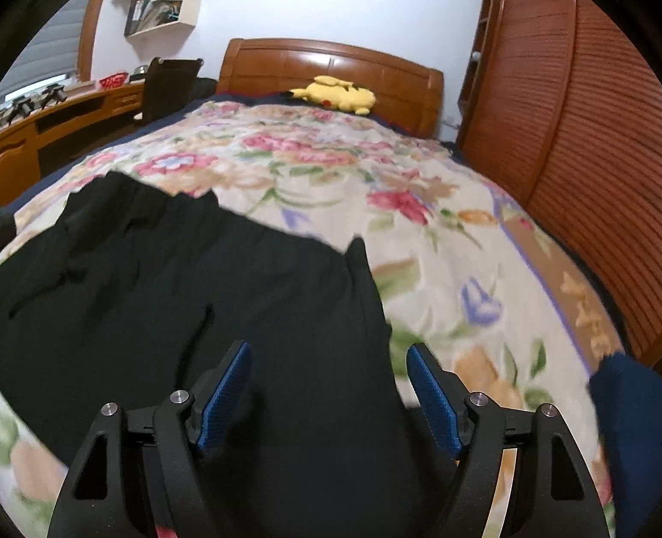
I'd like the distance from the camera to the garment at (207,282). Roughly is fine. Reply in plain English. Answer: Maybe 23 cm.
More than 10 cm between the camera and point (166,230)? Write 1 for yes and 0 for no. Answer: 1
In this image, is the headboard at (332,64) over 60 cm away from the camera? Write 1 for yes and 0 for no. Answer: 1
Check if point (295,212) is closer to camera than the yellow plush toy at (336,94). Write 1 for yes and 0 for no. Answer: 1
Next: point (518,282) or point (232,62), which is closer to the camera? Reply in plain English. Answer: I'd say point (518,282).
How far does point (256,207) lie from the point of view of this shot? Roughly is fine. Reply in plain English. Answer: Close to 39 cm.
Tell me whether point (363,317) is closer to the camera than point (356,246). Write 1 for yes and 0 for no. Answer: 1
